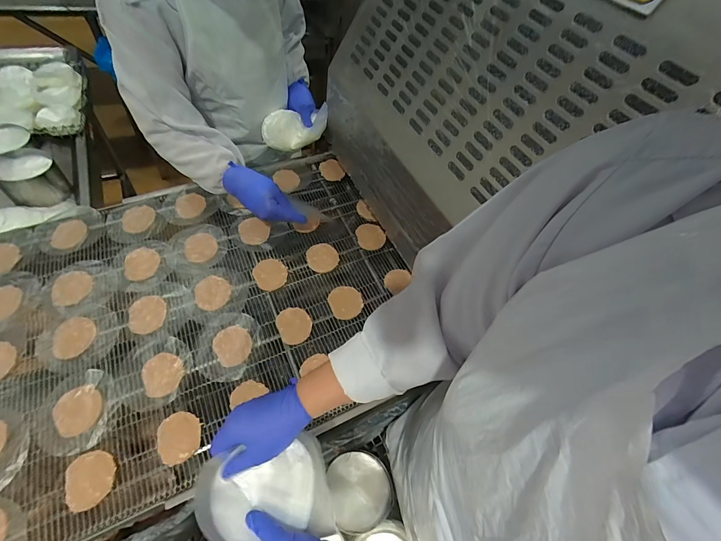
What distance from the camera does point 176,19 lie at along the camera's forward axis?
585 mm

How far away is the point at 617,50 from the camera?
0.365 m

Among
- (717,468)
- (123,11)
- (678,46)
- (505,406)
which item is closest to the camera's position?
(717,468)

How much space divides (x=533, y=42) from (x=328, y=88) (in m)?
0.446

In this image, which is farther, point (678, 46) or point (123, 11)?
point (123, 11)

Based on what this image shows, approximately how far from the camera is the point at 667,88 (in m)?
0.333

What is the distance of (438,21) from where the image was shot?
0.528m

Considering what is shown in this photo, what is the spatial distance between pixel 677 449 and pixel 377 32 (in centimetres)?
72.1

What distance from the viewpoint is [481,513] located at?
197mm

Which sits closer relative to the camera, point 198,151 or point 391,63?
point 391,63

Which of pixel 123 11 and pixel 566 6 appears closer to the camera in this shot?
pixel 566 6

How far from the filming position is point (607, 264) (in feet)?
0.563

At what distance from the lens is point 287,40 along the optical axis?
0.810 meters

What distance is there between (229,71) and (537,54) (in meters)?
0.576

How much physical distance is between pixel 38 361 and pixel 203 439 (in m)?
0.317

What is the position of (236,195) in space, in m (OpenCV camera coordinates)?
(-0.250, -0.152, 0.661)

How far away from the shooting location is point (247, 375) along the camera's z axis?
567 mm

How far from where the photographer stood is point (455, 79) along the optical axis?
1.642 ft

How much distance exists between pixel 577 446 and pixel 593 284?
3.24 inches

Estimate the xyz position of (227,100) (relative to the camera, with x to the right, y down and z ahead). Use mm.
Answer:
(-296, -379, 729)

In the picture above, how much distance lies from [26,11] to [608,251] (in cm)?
266.8

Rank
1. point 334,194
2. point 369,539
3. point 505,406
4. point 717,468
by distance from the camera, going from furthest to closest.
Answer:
point 334,194 → point 369,539 → point 505,406 → point 717,468

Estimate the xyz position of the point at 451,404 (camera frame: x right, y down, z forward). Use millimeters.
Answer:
(73, 107, 262)
